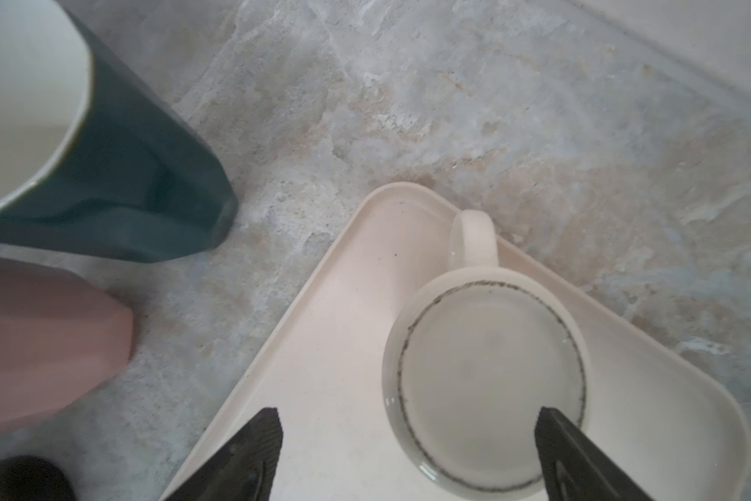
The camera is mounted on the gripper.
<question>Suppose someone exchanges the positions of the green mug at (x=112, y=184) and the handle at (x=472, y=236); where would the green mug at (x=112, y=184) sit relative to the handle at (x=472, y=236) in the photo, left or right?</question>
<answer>right</answer>
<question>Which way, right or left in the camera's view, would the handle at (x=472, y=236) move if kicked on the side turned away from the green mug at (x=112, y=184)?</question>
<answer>left</answer>
